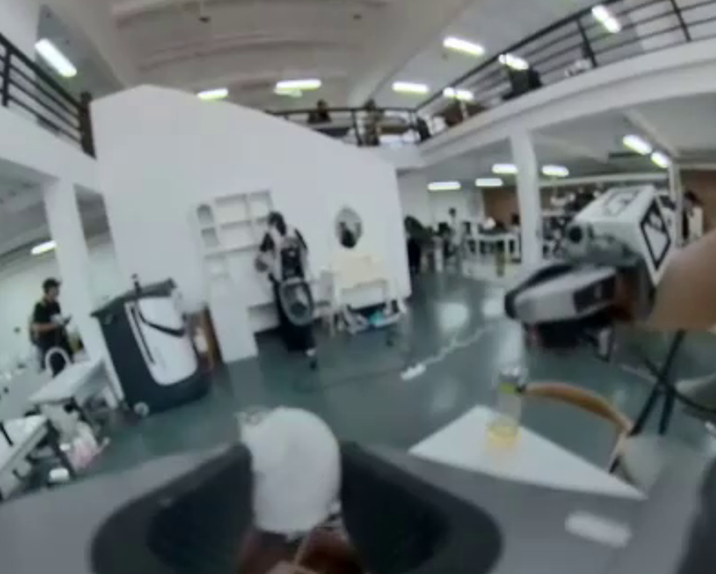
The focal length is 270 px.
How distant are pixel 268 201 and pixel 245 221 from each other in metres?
0.388

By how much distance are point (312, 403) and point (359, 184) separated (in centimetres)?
293.9

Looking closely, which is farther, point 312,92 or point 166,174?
point 312,92

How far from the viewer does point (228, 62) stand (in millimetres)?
5042

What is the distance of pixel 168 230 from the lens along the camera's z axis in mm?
2701

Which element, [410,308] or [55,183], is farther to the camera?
[410,308]

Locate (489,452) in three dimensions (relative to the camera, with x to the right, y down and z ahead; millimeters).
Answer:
(299, 344, 529)

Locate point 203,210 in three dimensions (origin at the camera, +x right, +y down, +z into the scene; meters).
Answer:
(-1.777, -0.951, 2.846)

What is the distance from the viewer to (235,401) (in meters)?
2.024

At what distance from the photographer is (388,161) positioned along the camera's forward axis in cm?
549.6

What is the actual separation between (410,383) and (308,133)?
10.446 ft

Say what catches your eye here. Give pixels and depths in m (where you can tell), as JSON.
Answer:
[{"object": "small bottle", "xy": [507, 403], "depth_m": 0.530}, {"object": "wooden chair", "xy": [580, 399]}]

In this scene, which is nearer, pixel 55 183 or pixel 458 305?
pixel 55 183

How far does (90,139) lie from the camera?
84.18 inches

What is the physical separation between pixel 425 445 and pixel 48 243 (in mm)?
6518

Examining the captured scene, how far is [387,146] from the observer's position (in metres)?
5.482

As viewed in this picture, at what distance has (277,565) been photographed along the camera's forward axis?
260 millimetres

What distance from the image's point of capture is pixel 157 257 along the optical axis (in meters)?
2.673
